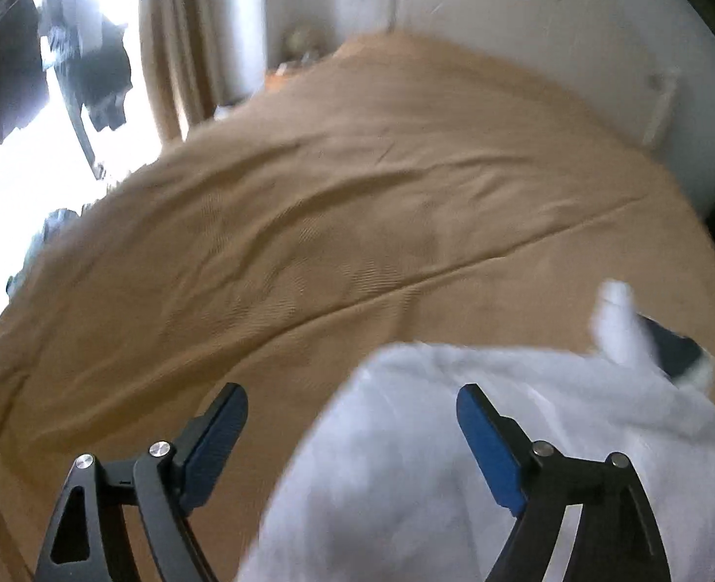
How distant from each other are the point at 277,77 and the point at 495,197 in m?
1.26

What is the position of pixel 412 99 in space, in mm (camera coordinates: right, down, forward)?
(107, -377, 496)

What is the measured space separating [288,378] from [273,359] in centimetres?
1.7

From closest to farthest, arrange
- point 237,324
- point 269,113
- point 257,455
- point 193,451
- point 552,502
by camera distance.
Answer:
point 552,502 < point 193,451 < point 257,455 < point 237,324 < point 269,113

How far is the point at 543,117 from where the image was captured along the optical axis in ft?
1.89

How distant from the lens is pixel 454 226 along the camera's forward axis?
0.27 m

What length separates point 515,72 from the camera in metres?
0.78

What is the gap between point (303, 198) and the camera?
0.891 feet

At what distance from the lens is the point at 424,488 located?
0.330 ft

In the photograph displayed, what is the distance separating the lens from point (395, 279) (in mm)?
232

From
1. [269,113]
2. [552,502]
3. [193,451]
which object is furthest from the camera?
[269,113]

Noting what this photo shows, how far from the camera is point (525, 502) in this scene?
0.05 meters

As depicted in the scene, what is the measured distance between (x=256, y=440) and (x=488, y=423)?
0.13 metres

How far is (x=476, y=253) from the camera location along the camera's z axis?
256mm

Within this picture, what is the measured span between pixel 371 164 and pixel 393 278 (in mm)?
162

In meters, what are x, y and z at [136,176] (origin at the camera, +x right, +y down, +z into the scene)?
(-0.278, -0.148, 0.281)

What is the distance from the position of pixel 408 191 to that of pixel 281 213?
0.13 m

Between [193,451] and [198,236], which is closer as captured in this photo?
[193,451]

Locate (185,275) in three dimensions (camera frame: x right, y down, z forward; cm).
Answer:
(-13.7, -1.3, 21.2)

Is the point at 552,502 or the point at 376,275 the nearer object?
the point at 552,502

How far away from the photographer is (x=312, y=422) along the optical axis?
16.0 centimetres

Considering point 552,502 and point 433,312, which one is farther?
point 433,312

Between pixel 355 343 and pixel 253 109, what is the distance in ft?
1.50
